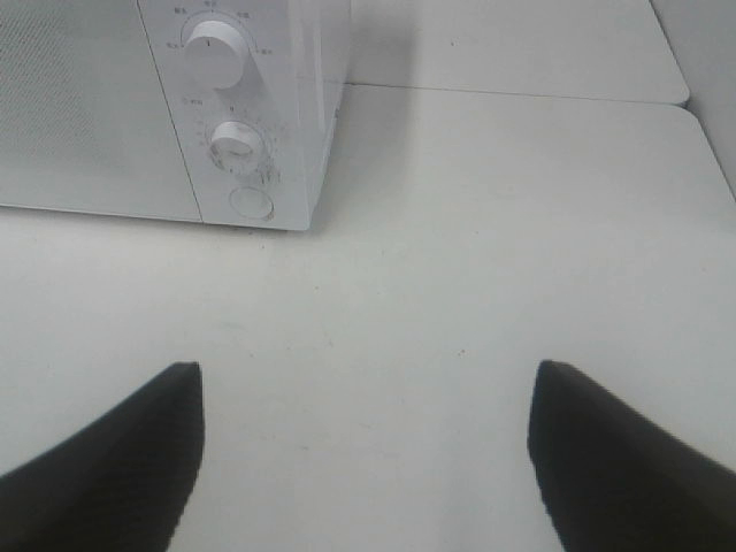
Tell me how far into the scene the surface at (x=499, y=30) sits, measured from the camera. Give it in mm. No need to be exact.
734mm.
Tell me how far into the scene the surface at (x=587, y=74) sits, measured from the camera. Give it in mm. No need to be exact.
676mm.
Tell me how far into the scene the surface at (x=651, y=370) sits, measured from the camera. Give it in mm. No need to be exact.
428mm.
Tell me how far into the scene the surface at (x=336, y=335) sits, measured from the camera. Give it in mm. No need to be exact.
442mm.
